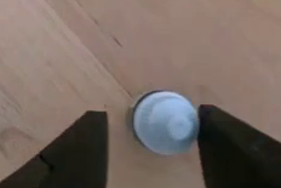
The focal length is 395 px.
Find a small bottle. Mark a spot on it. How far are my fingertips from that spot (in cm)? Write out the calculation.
Where the fingertips would meet: pixel (152, 120), depth ~ 10.9 cm
Small bottle: pixel (165, 124), depth ~ 10.6 cm
Forward = object depth - fingertip depth = 10.6 - 10.9 = -0.3 cm
Right of the fingertips ~ 0.3 cm
Down from the fingertips ~ 0.1 cm
Total distance = sqrt(forward**2 + right**2 + down**2) = sqrt((-0.3)**2 + 0.3**2 + 0.1**2) = 0.4 cm
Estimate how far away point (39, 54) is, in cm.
13.9
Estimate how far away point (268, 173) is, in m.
0.067
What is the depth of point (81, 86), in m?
0.138
